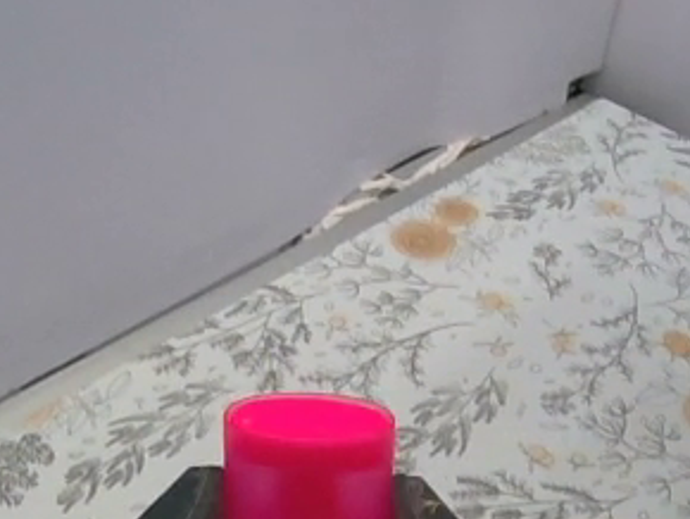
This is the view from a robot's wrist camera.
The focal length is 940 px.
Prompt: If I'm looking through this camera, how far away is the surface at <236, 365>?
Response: The surface at <236, 365> sits about 487 millimeters away.

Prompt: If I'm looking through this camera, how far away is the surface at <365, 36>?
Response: The surface at <365, 36> sits about 580 millimeters away.

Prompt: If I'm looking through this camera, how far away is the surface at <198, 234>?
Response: The surface at <198, 234> sits about 543 millimeters away.

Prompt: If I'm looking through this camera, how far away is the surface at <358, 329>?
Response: The surface at <358, 329> sits about 517 millimeters away.

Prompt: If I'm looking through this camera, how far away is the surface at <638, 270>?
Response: The surface at <638, 270> sits about 581 millimeters away.

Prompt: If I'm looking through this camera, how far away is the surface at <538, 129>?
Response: The surface at <538, 129> sits about 721 millimeters away.

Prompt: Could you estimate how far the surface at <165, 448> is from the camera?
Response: Its depth is about 438 millimeters.

